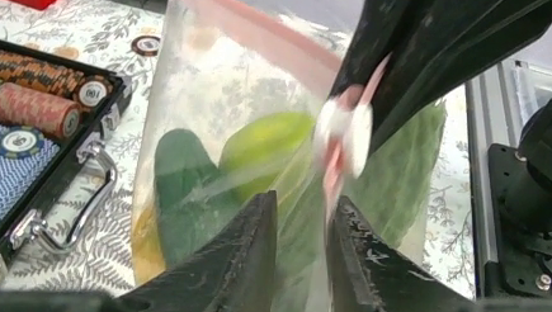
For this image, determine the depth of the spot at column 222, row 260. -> around 97 millimeters
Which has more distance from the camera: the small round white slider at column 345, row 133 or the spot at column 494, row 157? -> the spot at column 494, row 157
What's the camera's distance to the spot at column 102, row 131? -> around 519 millimeters
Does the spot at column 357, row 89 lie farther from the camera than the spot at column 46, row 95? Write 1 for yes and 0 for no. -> 0
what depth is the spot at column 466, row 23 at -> around 120 millimeters
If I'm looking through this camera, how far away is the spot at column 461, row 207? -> around 555 millimeters
